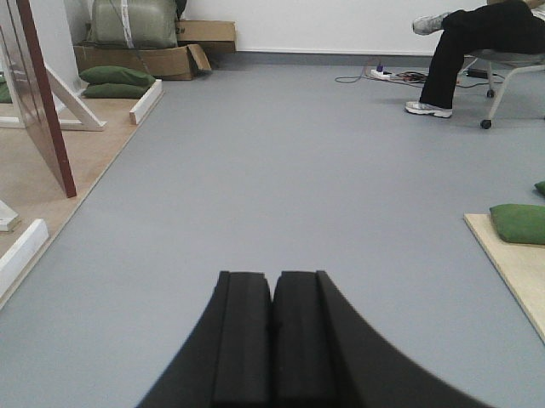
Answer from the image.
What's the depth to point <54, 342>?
118 cm
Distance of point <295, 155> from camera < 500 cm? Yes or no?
yes
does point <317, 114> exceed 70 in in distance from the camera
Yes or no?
yes
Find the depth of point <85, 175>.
196 cm
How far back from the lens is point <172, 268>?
145 cm
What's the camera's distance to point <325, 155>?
223 cm
